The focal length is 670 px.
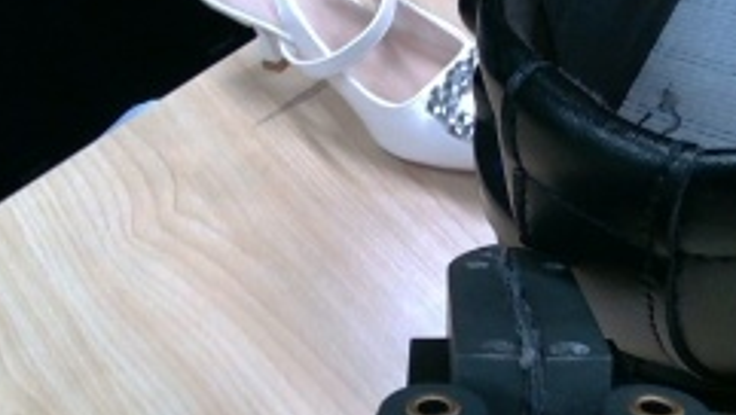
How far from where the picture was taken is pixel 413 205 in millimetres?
336

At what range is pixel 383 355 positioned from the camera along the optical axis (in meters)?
0.288

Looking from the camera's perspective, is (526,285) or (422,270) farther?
(422,270)

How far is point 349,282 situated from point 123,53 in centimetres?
69.3

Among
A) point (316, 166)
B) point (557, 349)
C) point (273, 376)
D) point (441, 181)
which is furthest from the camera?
point (316, 166)

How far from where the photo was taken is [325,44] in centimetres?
34.6

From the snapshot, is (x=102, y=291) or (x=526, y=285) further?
(x=102, y=291)

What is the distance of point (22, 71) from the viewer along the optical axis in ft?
2.693

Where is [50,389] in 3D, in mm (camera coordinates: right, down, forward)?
(-148, 86, 326)

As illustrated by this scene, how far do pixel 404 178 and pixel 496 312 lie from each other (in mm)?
264

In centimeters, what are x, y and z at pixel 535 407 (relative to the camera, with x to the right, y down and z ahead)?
(2.0, 2.4, 7.7)

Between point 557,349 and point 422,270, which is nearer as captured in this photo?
point 557,349

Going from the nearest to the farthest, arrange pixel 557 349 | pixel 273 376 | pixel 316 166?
pixel 557 349 → pixel 273 376 → pixel 316 166

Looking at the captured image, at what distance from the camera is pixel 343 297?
1.029ft

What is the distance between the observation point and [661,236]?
0.088m

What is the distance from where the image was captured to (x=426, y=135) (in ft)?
1.055

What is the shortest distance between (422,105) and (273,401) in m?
0.150

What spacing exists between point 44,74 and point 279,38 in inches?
22.74

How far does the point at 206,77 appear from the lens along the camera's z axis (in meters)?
0.444

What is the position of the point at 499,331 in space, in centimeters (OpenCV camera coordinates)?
(1.7, 1.6, 8.3)

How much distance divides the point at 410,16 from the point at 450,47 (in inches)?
1.03

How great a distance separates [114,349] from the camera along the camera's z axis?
1.083ft

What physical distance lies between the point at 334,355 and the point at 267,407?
0.118ft
